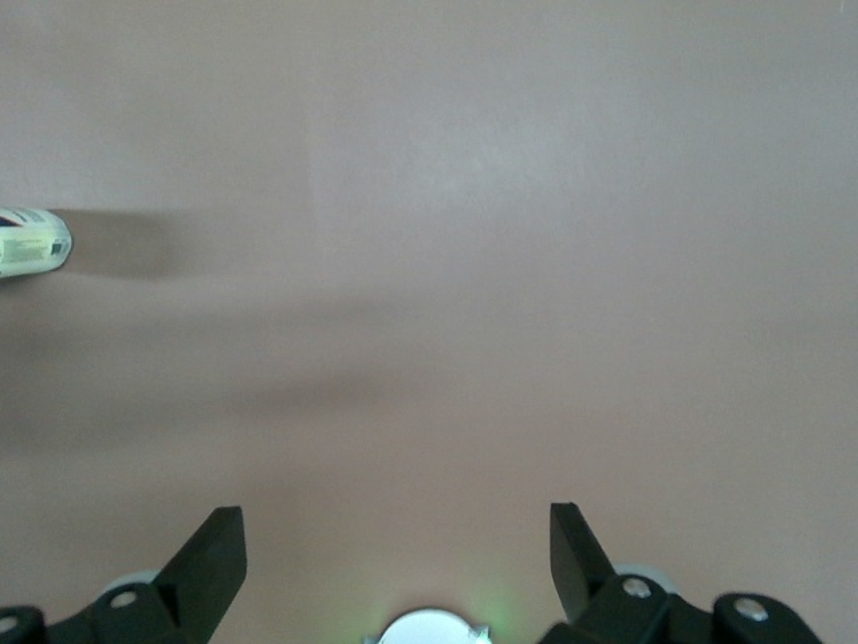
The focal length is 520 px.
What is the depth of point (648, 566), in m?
0.749
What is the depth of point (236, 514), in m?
0.156
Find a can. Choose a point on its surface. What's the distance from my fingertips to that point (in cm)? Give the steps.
Where the fingertips would meet: pixel (398, 513), depth ~ 16.4 cm
Can: pixel (30, 240), depth ~ 53.5 cm
Forward = object depth - fingertip depth = 53.5 - 16.4 = 37.1 cm
Right of the fingertips ~ -40.8 cm
Down from the fingertips ~ -14.6 cm
Straight-line distance = sqrt(forward**2 + right**2 + down**2) = sqrt(37.1**2 + (-40.8)**2 + (-14.6)**2) = 57.0 cm
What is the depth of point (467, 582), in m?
0.742
